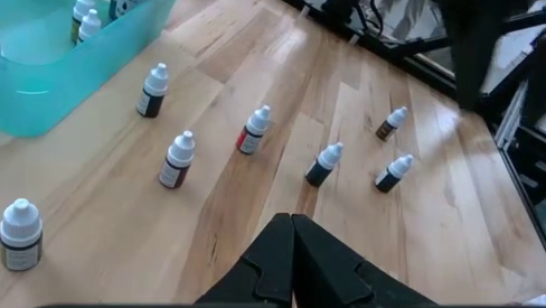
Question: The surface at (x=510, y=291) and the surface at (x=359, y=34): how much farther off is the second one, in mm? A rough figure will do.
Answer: 332 millimetres.

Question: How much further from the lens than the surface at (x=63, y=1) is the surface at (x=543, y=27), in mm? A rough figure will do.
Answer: 274 millimetres.

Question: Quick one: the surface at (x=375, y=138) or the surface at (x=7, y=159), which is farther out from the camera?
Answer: The surface at (x=375, y=138).

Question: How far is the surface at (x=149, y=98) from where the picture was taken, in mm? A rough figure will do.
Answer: 297 millimetres.

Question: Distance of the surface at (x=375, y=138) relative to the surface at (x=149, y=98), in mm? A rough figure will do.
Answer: 287 millimetres.

